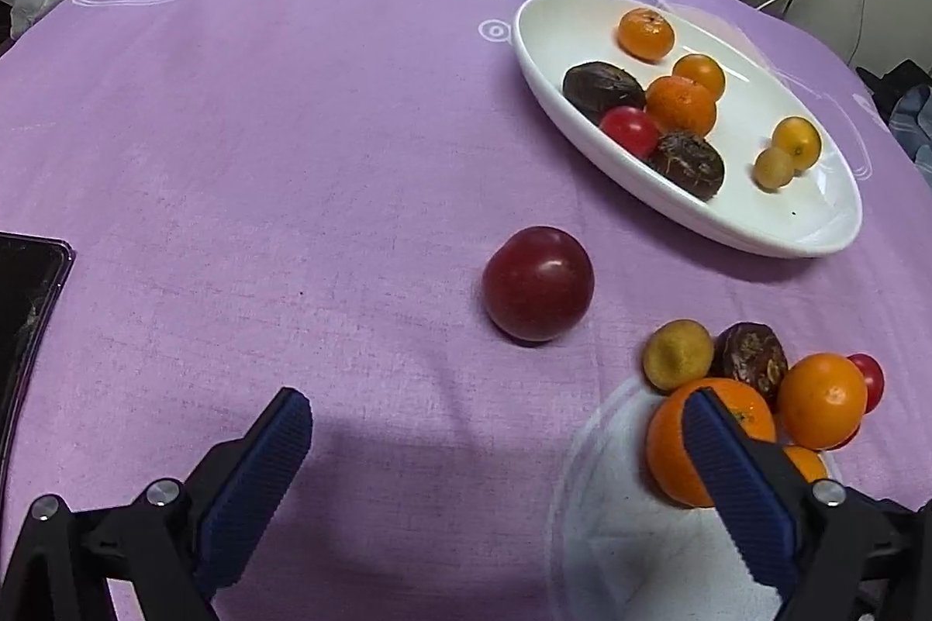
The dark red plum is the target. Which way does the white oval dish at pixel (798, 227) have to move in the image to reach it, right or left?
left

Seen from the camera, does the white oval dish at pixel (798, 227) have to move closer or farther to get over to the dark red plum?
closer

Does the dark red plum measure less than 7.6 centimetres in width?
yes

